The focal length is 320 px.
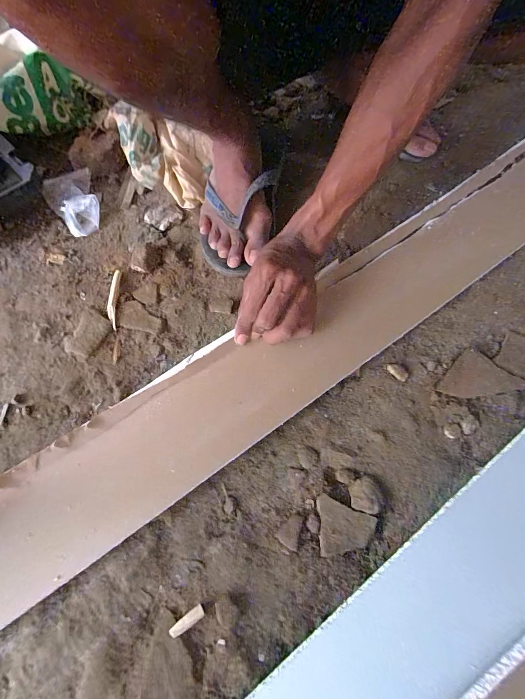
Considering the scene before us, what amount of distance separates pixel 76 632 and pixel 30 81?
661 mm

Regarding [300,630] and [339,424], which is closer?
[300,630]

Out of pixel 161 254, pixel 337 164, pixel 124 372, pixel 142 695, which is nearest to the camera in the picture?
pixel 142 695

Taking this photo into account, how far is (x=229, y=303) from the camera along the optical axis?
0.41 metres

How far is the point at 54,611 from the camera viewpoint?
0.26 m

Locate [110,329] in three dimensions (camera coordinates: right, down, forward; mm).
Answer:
(-188, -24, 397)

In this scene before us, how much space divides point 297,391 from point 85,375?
24.4cm

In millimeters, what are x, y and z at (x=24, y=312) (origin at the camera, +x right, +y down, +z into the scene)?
(-295, -46, 398)

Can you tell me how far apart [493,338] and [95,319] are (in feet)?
1.59

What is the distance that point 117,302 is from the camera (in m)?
0.42

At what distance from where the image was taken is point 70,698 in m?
0.23

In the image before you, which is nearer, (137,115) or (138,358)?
(138,358)

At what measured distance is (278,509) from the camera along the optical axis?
1.004 ft

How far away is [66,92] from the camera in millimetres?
496

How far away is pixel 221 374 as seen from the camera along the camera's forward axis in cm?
34.7

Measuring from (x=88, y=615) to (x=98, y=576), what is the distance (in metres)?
0.03

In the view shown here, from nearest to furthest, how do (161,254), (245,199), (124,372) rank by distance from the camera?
1. (124,372)
2. (245,199)
3. (161,254)

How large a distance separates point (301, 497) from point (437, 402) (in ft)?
0.59

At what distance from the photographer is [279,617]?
10.54 inches

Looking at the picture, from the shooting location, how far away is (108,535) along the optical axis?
0.911 ft

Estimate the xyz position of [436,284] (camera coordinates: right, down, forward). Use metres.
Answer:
(0.215, -0.080, 0.394)

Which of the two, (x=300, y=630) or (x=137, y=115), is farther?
(x=137, y=115)

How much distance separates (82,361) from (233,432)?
203mm
